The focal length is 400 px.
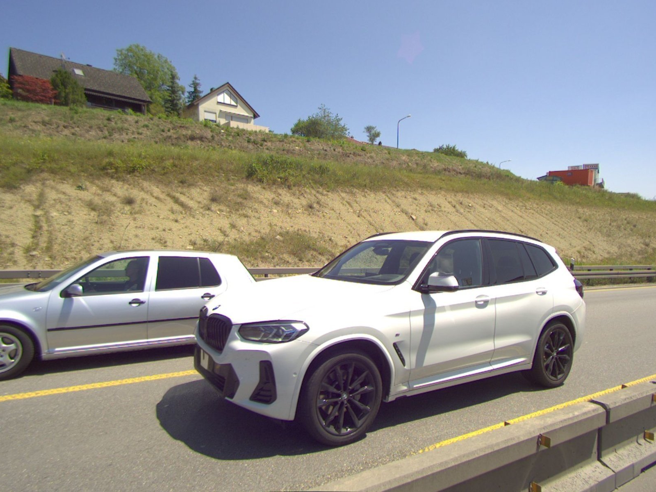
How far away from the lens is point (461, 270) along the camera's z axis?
13.3 ft

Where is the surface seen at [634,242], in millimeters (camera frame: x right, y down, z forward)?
(25492, -227, 34416)

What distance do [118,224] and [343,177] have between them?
13612 millimetres

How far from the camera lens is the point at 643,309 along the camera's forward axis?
10.5m

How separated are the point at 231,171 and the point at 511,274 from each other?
17243 millimetres

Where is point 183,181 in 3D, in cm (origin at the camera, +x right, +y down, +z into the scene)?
(-626, -267, 1735)

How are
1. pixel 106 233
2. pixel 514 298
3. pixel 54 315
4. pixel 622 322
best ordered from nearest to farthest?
pixel 514 298
pixel 54 315
pixel 622 322
pixel 106 233

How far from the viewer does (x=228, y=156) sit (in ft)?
67.0

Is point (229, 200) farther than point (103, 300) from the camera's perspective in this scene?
Yes

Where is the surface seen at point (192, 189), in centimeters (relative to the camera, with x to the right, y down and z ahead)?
(-583, -234, 1713)

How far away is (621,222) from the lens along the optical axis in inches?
1544

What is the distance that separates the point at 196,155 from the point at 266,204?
4634 mm

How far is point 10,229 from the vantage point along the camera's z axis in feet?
38.4

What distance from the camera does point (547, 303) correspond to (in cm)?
449

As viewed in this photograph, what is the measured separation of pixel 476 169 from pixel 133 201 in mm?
41134

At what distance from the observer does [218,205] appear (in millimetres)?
16674

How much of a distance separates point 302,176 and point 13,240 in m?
13.7

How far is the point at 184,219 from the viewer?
15.1 m

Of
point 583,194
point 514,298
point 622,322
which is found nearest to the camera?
point 514,298

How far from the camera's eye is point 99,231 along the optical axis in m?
12.9

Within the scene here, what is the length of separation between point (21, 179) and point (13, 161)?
1246 mm

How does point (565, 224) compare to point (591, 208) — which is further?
point (591, 208)

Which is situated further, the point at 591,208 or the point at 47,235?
the point at 591,208
